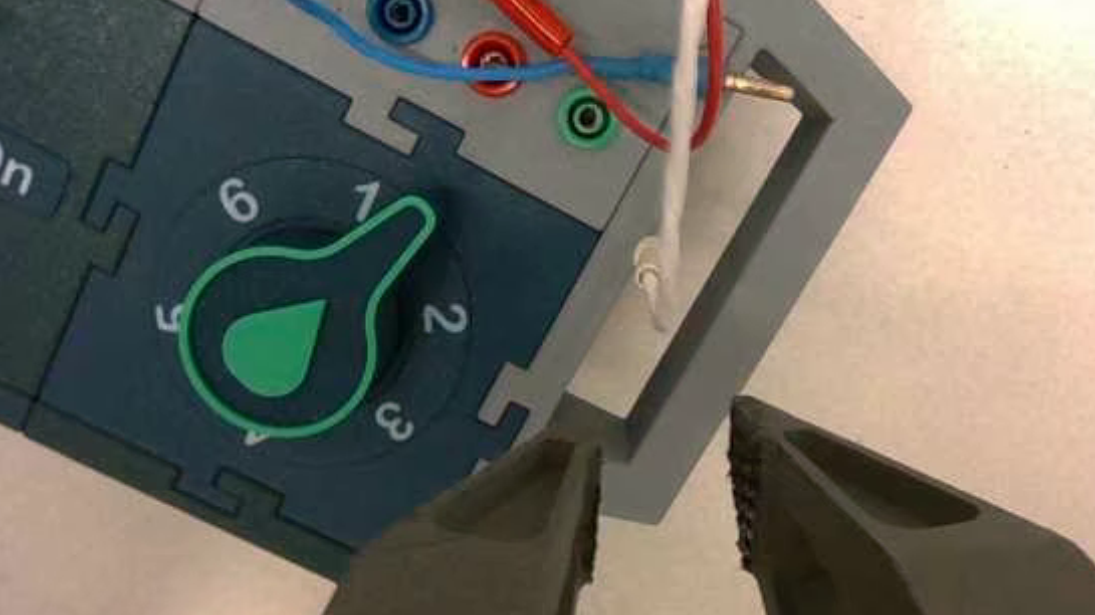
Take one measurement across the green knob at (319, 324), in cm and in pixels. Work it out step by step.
True span ≈ 3.7 cm
Endpoints: (294, 247), (349, 415)
Span in pixels = √((349 - 294)² + (415 - 247)²) = 177 px
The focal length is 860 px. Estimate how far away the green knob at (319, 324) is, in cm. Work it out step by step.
Distance = focal length · true span / span in pixels = 860 · 3.7 / 177 = 18.0 cm
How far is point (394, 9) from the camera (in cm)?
18.1
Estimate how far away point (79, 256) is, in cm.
19.2
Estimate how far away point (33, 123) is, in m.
0.18
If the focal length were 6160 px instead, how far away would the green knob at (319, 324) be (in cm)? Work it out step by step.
Distance = focal length · true span / span in pixels = 6160 · 3.7 / 177 = 128.8 cm
